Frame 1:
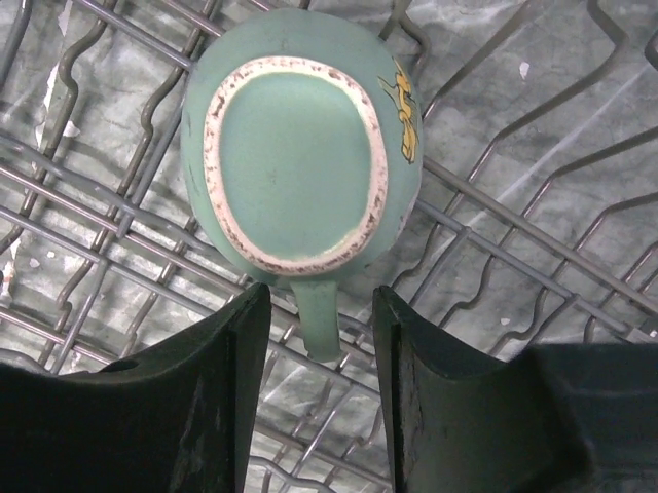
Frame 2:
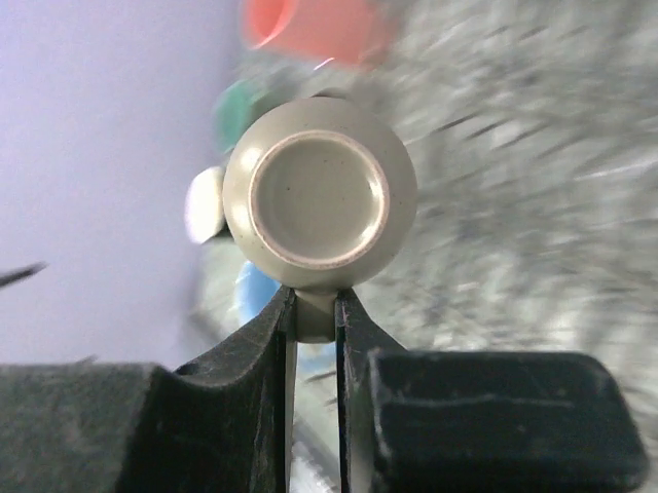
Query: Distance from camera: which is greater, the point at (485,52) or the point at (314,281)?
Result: point at (485,52)
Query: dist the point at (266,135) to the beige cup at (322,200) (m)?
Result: 0.024
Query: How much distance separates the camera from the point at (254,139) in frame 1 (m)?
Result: 0.103
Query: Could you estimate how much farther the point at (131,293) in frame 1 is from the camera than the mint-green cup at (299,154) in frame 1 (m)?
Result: 0.073
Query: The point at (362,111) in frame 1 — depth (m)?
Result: 0.101
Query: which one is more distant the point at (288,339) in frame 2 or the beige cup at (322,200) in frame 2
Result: beige cup at (322,200) in frame 2
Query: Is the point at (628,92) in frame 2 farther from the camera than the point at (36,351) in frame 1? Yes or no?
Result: Yes.
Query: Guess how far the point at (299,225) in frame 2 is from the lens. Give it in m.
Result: 0.117
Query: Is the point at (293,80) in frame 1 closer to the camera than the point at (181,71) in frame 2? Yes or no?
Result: Yes.
